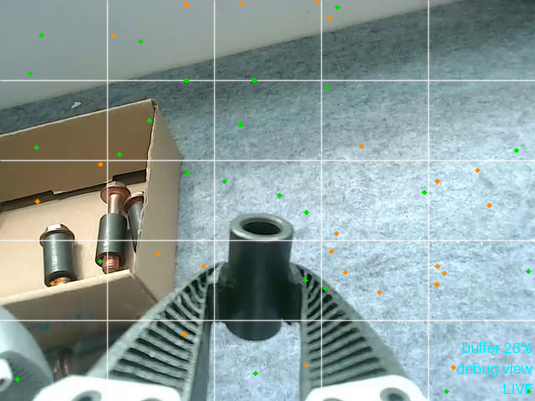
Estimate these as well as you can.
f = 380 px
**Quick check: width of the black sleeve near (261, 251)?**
roughly 2.1 centimeters

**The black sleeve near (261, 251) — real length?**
roughly 3.8 centimeters

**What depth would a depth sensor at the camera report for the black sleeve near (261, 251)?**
roughly 10.3 centimeters

